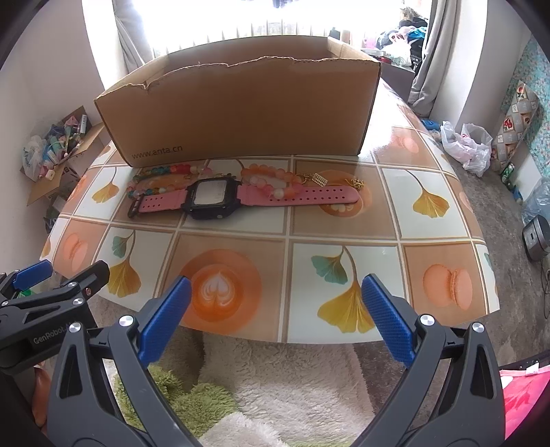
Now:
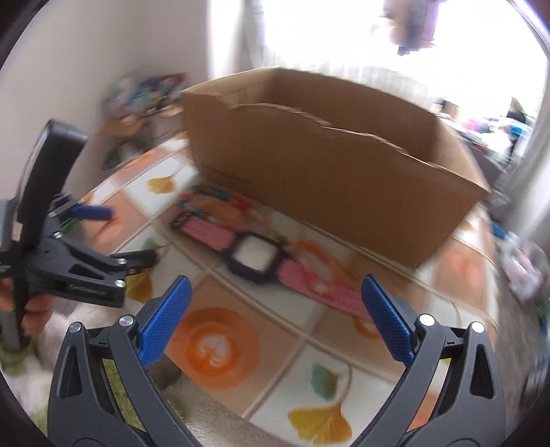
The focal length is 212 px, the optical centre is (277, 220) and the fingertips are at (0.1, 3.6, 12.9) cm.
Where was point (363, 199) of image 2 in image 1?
[281, 110]
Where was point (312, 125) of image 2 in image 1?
[217, 69]
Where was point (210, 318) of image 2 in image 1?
[199, 266]
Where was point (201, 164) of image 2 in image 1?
[133, 156]
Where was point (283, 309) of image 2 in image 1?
[257, 226]
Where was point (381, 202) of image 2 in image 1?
[296, 106]
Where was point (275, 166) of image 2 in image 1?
[197, 118]
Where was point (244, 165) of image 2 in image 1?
[171, 132]
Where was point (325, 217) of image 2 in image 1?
[257, 142]
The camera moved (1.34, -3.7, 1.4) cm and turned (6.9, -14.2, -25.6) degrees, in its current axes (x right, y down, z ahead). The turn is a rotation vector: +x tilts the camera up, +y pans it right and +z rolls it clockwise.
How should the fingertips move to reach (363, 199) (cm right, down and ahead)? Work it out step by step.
Match in image 1: (281, 110)
Lens distortion: too large to triangulate
Depth ≈ 13.5 cm
Right of the camera ≈ 5.8 cm
Down from the camera ≈ -1.4 cm
Offset = (right, down, depth) - fingertips = (5.8, -1.4, 13.5) - (0.1, 3.6, 12.9) = (5.7, -5.0, 0.6) cm
Would closing now pinch that exact spot? no
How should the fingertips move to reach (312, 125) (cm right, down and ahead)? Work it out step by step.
Match in image 1: (217, 69)
Lens distortion: too large to triangulate
Depth ≈ 11.7 cm
Right of the camera ≈ 2.1 cm
Down from the camera ≈ -5.7 cm
Offset = (right, down, depth) - fingertips = (2.1, -5.7, 11.7) - (0.1, 3.6, 12.9) = (2.0, -9.3, -1.2) cm
Would closing now pinch that exact spot? no
